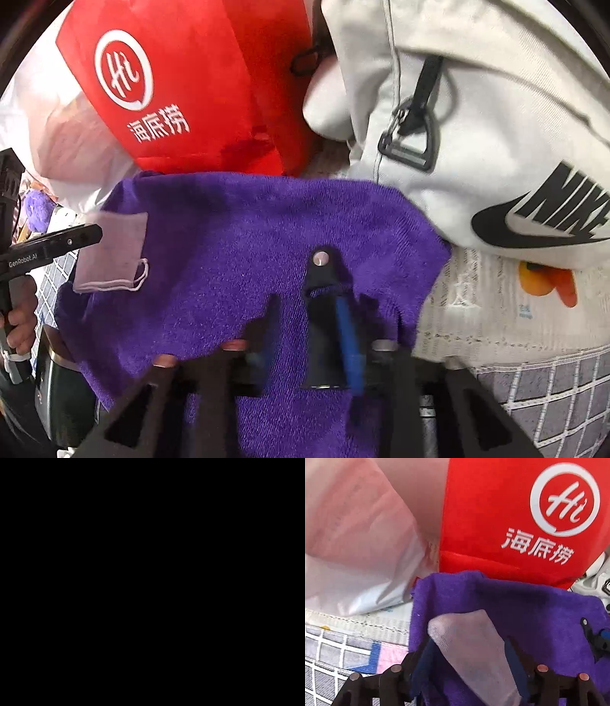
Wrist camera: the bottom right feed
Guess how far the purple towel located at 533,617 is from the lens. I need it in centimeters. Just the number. 19.0
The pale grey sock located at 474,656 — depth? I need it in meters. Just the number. 0.131
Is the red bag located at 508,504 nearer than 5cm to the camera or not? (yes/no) No
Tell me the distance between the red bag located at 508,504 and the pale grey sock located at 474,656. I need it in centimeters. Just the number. 14.5
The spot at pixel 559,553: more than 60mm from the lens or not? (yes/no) Yes
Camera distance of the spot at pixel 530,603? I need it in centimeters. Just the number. 19.1
